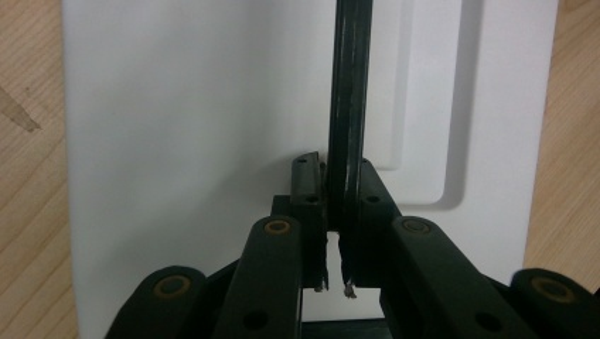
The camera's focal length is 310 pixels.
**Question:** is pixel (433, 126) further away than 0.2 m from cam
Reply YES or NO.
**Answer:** NO.

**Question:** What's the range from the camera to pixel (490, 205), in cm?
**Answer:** About 12.3 cm from the camera.

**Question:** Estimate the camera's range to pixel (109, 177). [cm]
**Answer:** Approximately 8.5 cm.

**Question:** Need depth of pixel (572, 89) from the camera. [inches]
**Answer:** I'd say 5.9 in.

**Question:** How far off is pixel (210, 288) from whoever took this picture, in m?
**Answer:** It's 0.062 m away.

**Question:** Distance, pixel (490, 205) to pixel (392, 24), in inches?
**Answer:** The distance is about 3.2 in.

